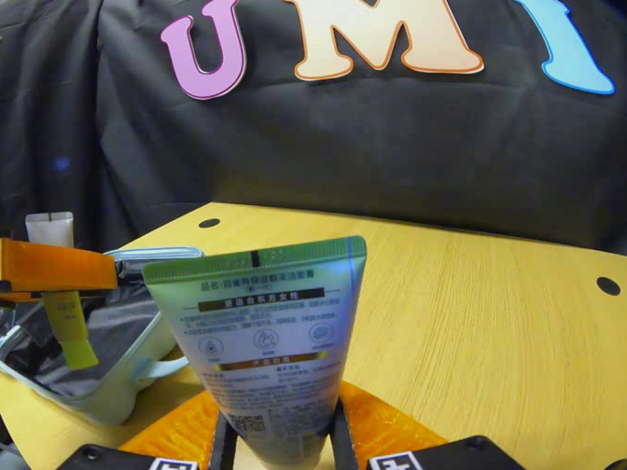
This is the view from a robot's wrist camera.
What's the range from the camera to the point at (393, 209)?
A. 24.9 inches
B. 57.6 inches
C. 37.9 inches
A. 24.9 inches
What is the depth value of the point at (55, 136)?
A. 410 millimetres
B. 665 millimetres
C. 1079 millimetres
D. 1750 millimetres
B. 665 millimetres
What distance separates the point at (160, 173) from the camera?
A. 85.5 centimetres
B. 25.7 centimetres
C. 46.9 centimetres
A. 85.5 centimetres
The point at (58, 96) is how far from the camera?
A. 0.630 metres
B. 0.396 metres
A. 0.630 metres
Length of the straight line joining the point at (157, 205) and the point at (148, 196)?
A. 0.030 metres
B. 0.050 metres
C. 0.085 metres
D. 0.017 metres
B. 0.050 metres
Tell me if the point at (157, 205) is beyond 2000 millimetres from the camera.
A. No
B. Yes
A. No
